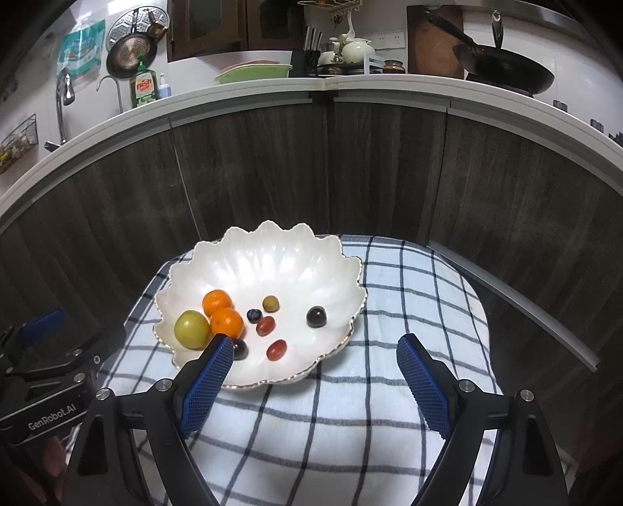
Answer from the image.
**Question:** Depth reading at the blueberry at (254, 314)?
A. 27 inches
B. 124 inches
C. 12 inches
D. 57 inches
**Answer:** C.

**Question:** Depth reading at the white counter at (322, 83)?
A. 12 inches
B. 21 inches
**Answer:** B.

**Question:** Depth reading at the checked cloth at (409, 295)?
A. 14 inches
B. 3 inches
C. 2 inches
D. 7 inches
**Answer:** A.

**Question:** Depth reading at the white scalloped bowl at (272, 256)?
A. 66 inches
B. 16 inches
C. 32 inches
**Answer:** B.

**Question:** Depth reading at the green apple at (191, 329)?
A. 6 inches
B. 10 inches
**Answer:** B.

